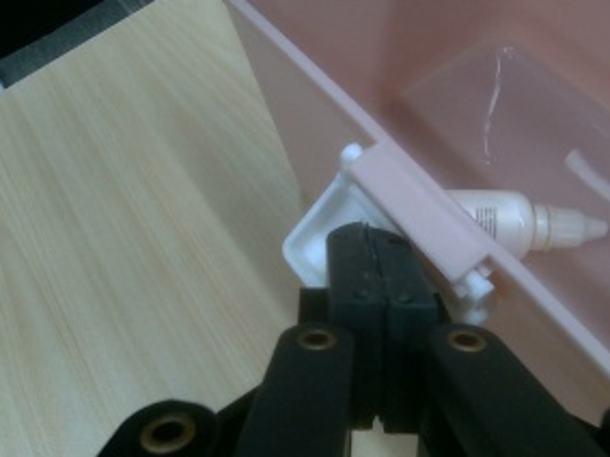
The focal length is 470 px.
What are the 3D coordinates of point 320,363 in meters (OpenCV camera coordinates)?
(0.002, 0.019, 0.065)

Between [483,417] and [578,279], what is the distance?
17.4 centimetres

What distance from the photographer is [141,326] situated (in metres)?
0.22

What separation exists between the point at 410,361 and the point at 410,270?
0.051 feet

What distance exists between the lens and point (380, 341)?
76mm

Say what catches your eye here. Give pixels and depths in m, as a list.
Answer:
- box [425,203]: 0.072 m
- white latch [324,227]: 0.097 m
- small white dropper bottle [520,220]: 0.194 m

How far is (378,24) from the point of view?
0.22 metres

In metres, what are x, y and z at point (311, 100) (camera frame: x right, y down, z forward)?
(0.001, -0.027, 0.098)

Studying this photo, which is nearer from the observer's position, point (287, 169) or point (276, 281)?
point (276, 281)

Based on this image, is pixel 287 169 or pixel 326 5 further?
pixel 287 169

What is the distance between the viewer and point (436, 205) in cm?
7.2

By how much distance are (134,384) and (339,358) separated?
17.7 cm

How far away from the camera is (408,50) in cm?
23.9

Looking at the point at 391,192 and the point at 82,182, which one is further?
the point at 82,182

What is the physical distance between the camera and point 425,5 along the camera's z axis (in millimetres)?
223

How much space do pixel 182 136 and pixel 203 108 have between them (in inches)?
0.84

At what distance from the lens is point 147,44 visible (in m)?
0.30

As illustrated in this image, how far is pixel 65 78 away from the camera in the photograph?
0.990 ft
